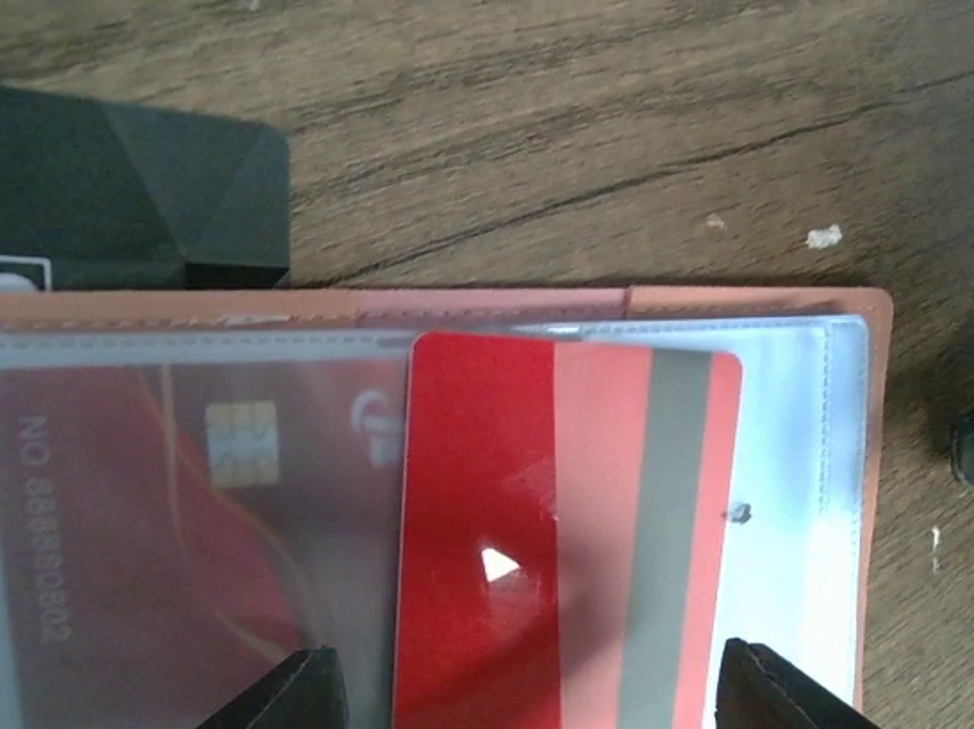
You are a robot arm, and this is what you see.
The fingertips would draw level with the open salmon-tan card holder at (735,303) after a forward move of 5 centimetres.
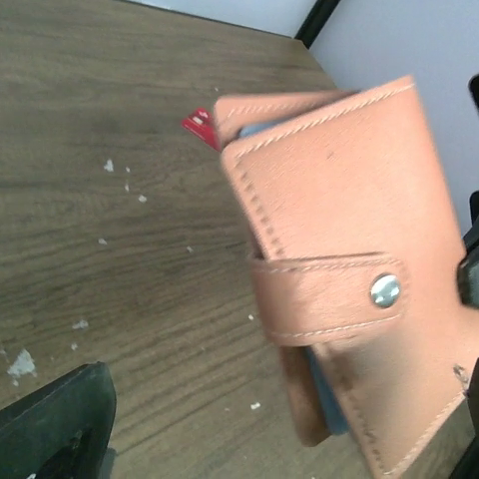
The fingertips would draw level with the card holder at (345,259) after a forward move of 2 centimetres.
